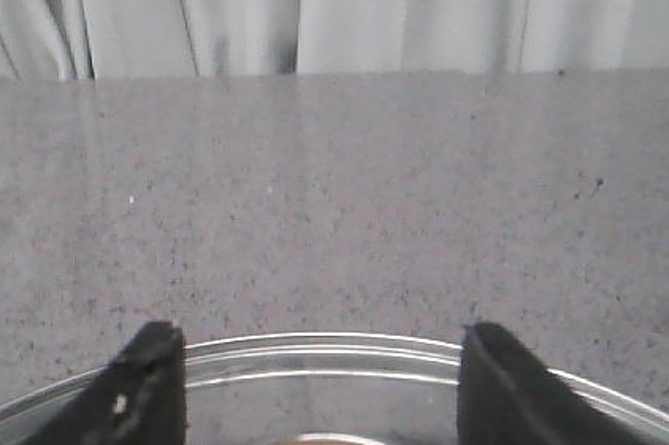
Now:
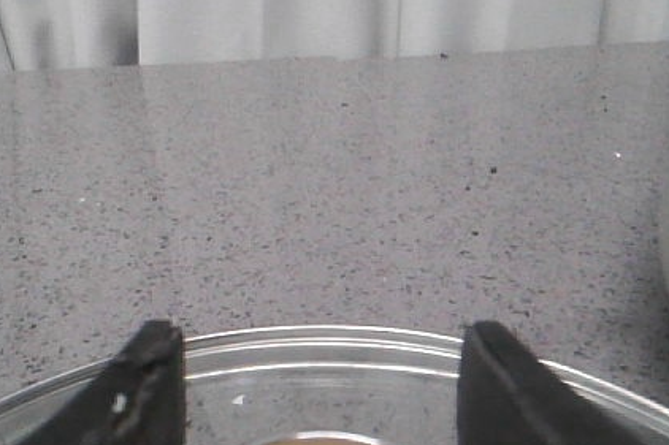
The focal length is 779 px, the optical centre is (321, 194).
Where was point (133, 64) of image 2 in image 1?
[293, 73]
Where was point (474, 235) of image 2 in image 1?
[580, 235]
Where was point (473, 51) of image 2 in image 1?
[589, 68]
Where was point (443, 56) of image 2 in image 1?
[561, 73]
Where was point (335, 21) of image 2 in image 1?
[465, 39]
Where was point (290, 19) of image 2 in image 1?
[427, 37]
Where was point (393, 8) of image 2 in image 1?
[518, 28]
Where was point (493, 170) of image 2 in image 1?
[600, 181]
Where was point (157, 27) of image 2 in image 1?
[314, 42]
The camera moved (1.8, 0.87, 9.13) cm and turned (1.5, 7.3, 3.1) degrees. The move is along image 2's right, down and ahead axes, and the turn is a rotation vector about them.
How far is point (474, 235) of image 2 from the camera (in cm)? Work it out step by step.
In image 1: (580, 235)
Lens distortion: small
Corrected for the turn = (580, 235) rotated by (-1.5, -7.3, -3.1) degrees = (476, 243)
Shift in y = 243 − 235 = 8 px, too small to triangulate
Estimated depth ≈ 30.5 cm
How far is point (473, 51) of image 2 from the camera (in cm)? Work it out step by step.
In image 1: (589, 68)
Lens distortion: small
Corrected for the turn = (589, 68) rotated by (-1.5, -7.3, -3.1) degrees = (475, 82)
Shift in y = 82 − 51 = 31 px
Pixels from centre = 82 − 194 = -112 px
Depth = (focal length × move down − pixels from centre × move ahead) ÷ shift = (779 × 0.87 − (-112) × 9.13) ÷ 31 = (677.73 − (-1022.56)) ÷ 31 = 1700.29 ÷ 31 = 54.8 cm
